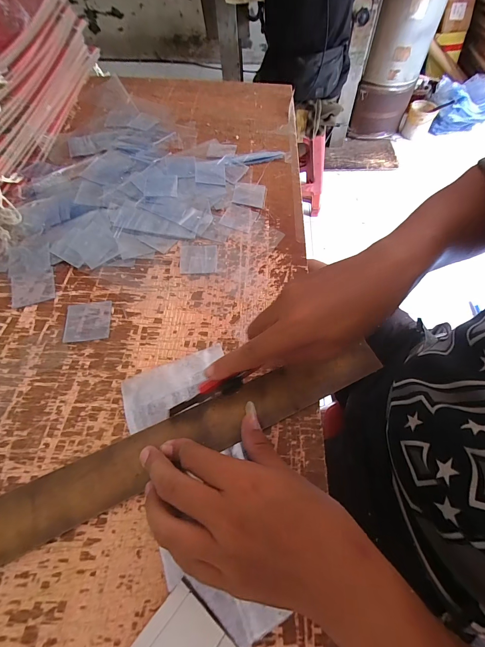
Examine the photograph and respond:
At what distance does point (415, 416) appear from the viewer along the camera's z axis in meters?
0.323

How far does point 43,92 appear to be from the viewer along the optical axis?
20.00 inches

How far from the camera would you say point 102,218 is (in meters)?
0.401

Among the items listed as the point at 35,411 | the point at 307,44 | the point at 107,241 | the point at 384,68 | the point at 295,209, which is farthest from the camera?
the point at 384,68

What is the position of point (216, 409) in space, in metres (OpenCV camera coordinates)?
(-0.023, 0.083, 0.290)

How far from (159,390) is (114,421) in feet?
0.154

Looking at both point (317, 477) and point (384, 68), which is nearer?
point (317, 477)

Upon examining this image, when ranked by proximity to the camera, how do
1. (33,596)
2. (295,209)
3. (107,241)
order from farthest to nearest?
(295,209) > (107,241) > (33,596)

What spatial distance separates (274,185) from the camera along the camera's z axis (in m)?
0.449

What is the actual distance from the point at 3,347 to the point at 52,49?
23.09 inches

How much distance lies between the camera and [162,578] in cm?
23.9

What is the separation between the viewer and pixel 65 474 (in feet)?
0.878

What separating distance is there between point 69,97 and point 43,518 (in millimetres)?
687

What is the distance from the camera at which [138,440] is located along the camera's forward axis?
0.277 meters

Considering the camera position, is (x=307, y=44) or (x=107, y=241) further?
(x=307, y=44)

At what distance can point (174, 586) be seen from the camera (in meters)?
0.233

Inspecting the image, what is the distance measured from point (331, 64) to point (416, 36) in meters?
1.104

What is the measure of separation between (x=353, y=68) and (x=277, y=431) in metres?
2.178

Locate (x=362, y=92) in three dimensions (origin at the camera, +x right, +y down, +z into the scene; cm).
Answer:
(81.9, -156.6, 179.0)

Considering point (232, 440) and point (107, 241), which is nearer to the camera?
point (232, 440)

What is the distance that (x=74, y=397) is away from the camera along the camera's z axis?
302 mm

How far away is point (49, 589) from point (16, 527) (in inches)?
2.02

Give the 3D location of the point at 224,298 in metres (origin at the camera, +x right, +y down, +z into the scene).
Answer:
(-0.020, -0.033, 0.354)
